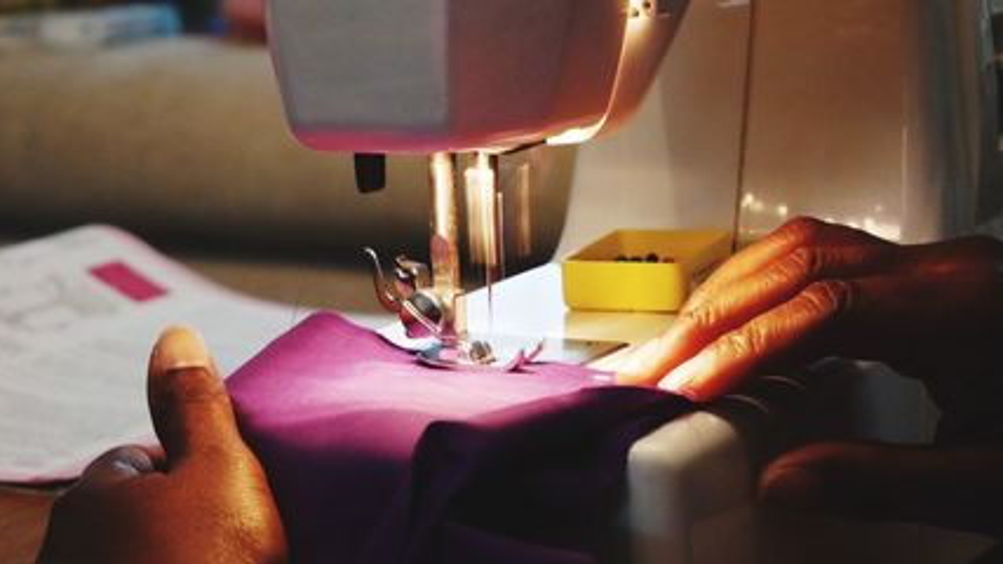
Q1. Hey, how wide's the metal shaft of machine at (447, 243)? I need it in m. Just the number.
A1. 0.007

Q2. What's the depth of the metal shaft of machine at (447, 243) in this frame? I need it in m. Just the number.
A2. 0.894

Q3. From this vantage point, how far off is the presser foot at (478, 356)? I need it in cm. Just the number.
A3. 90.3

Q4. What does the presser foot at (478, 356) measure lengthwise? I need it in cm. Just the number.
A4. 3.5

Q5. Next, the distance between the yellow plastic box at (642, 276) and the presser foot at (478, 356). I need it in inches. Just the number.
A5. 3.3

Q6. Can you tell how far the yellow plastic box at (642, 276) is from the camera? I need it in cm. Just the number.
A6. 96.3

